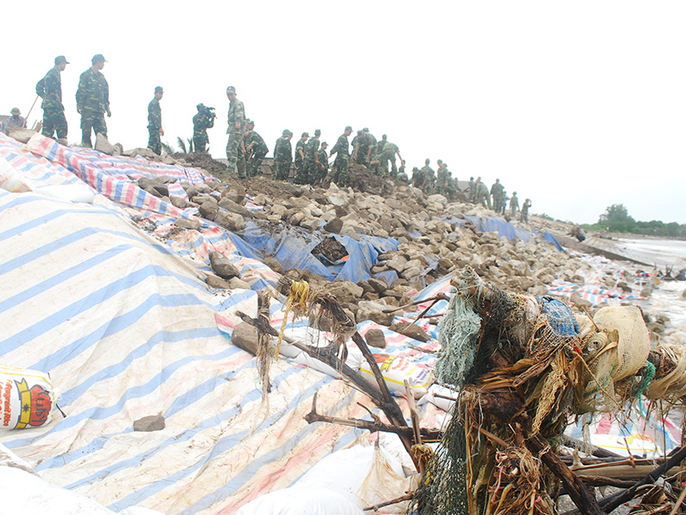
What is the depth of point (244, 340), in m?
3.670
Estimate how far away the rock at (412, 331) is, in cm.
434.4
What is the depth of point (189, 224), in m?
5.586
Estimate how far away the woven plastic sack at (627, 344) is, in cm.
136.3
